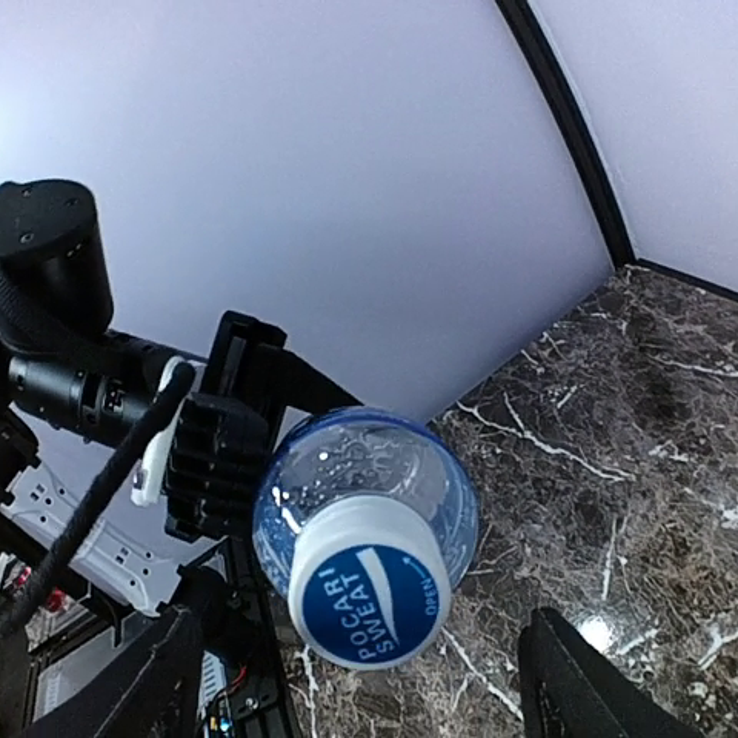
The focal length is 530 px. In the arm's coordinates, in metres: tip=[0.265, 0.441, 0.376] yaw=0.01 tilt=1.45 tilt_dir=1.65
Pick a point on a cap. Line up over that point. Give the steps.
Cap: pixel (372, 594)
Spot straight below the gripper: (362, 637)
Offset right in the image ≈ 0.007 m
Offset up in the image ≈ 0.003 m
Image right, in the arm's axes = (cos(yaw), sin(yaw)) = (cos(0.01), sin(0.01)) = (1.000, 0.010)
Image up, in the arm's axes = (-sin(yaw), cos(yaw)) = (-0.010, 1.000)
Move = offset right · image right + offset up · image up = 0.007 · (1.000, 0.010) + 0.003 · (-0.010, 1.000) = (0.007, 0.003) m
Target = tip + move = (0.265, 0.441) + (0.007, 0.003) = (0.272, 0.444) m
Length of the move = √(0.007² + 0.003²) = 0.008 m
Already lined up (within 0.02 m)? 0.008 < 0.02, so yes
